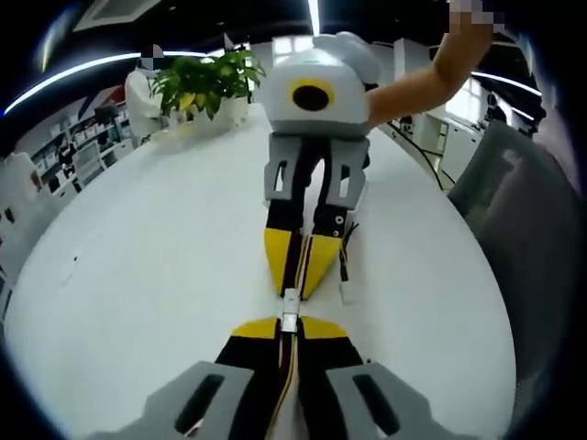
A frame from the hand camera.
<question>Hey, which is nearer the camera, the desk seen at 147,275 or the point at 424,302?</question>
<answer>The point at 424,302.</answer>
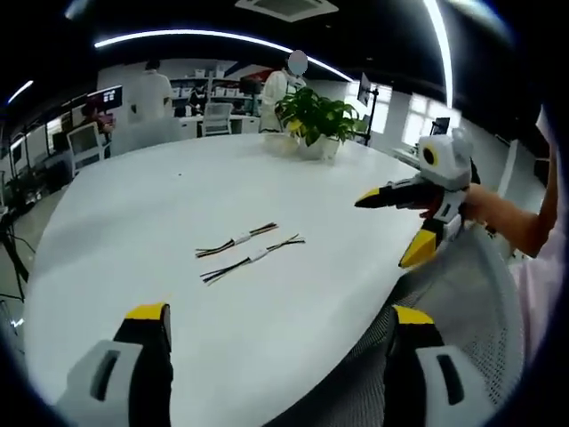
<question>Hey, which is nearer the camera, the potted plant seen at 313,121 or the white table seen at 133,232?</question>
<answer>The white table.</answer>
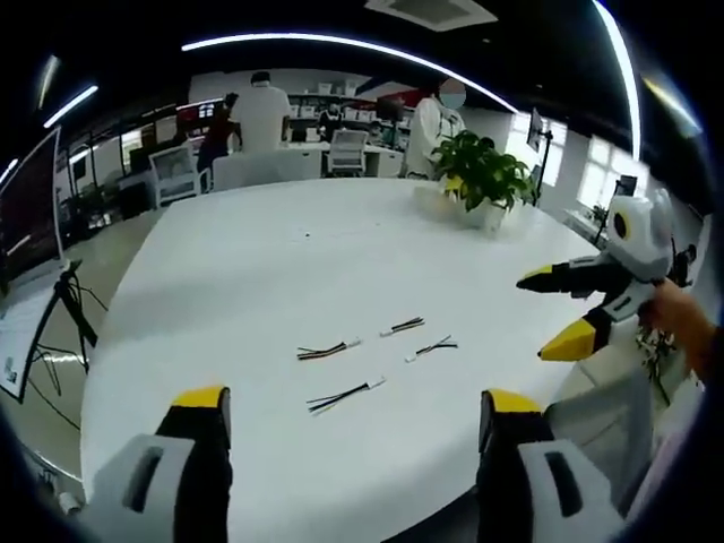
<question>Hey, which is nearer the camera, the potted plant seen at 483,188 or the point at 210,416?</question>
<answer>The point at 210,416.</answer>
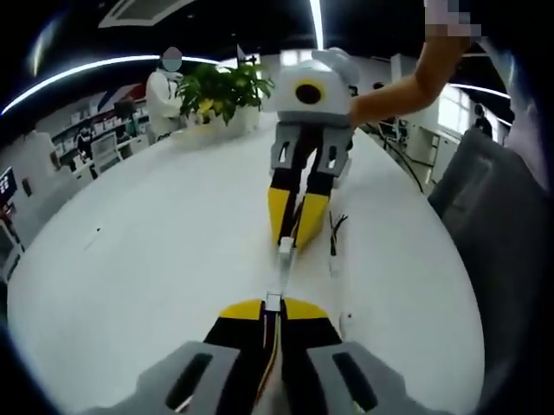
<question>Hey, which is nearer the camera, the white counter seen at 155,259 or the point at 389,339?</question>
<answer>The point at 389,339.</answer>
